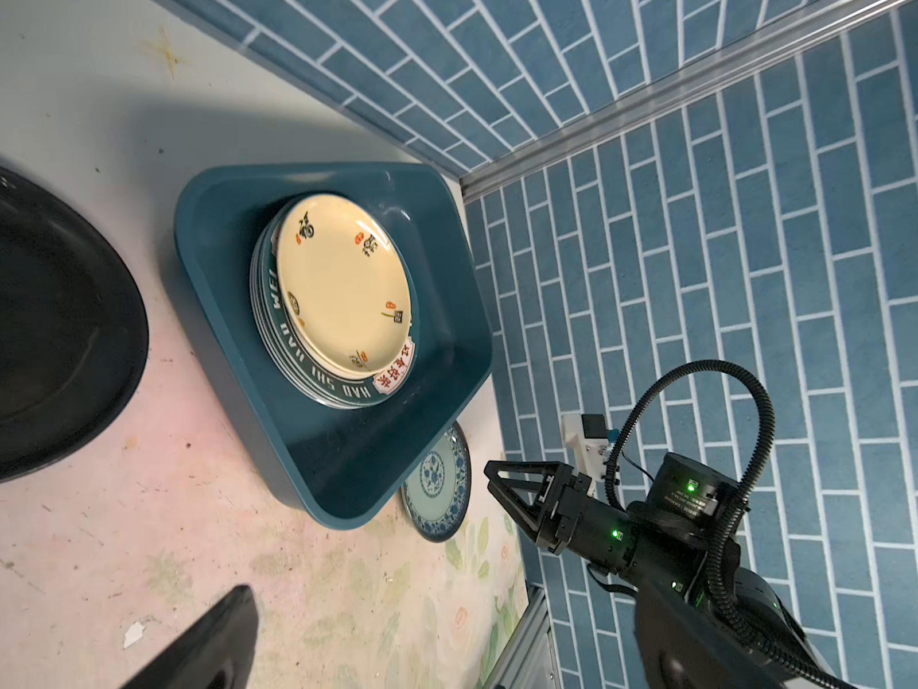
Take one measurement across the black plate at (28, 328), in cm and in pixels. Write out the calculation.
Real size ≈ 14.1 cm
Edges: (28, 181), (28, 472)
Size in the image = 472 - 181 = 291 px
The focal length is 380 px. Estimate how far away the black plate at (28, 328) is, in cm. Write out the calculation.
Depth = focal length · real size / size in the image = 380 · 14.1 / 291 = 18.4 cm
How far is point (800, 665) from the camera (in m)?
0.28
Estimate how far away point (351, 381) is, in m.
0.34
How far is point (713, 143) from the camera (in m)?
0.54
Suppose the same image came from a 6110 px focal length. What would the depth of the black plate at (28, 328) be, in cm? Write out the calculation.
Depth = focal length · real size / size in the image = 6110 · 14.1 / 291 = 296.1 cm
